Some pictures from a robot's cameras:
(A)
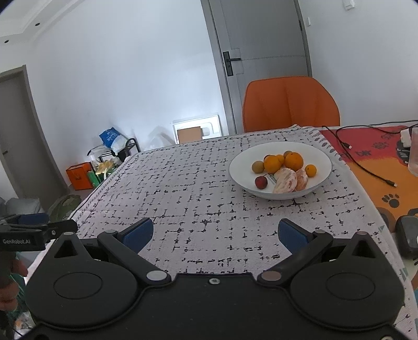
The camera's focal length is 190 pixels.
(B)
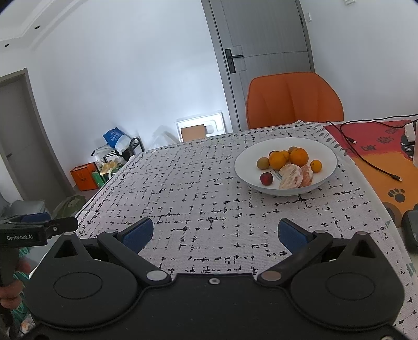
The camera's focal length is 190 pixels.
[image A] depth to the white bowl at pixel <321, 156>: 36 cm
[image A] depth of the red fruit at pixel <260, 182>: 35 cm
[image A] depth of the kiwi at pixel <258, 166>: 40 cm
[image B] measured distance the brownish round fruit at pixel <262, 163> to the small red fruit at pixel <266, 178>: 6 cm
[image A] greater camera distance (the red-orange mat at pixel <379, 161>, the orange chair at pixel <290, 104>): The orange chair
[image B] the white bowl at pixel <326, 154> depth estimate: 35 cm
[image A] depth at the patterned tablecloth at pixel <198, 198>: 38 cm
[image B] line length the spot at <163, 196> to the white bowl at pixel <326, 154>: 36 cm
